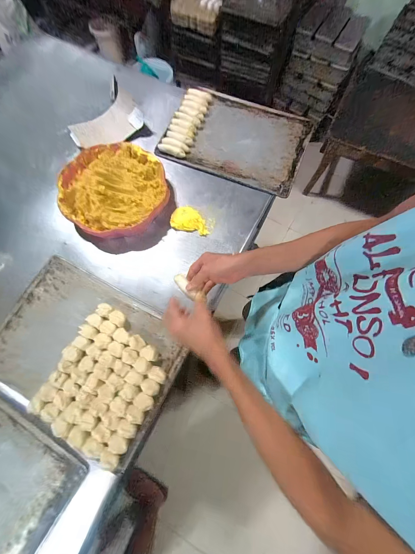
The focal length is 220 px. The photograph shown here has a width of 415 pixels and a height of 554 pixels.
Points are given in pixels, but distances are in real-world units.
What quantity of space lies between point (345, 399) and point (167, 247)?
523mm

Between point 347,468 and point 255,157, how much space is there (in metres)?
0.78

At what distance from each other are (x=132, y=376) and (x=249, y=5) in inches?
67.58

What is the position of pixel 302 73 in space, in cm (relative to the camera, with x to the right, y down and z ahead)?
(62.1, -132.7, 149.6)

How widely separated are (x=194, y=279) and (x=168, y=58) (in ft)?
6.57

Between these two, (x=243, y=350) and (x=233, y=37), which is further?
(x=233, y=37)

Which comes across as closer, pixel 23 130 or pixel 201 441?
pixel 23 130

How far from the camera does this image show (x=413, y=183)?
3.697 ft

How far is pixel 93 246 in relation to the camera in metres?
0.63

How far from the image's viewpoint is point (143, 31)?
5.416 ft

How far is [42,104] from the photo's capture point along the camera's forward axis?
0.76 m

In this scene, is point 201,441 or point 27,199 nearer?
point 27,199

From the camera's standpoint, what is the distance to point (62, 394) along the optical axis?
48.6cm

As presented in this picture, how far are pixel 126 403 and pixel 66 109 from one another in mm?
968

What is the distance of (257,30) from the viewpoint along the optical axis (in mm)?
1254

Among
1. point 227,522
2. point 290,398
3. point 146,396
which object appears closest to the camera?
point 290,398

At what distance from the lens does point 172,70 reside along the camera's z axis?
167.2 centimetres

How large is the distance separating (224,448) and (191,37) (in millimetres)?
2615

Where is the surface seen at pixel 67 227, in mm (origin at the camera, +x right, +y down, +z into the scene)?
(-408, -143, 651)

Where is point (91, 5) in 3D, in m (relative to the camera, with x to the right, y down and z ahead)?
(-0.839, -1.950, 1.642)

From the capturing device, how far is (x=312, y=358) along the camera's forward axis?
0.34 metres

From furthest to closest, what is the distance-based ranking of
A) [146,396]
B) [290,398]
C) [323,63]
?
[323,63] → [146,396] → [290,398]

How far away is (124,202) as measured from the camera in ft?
2.10
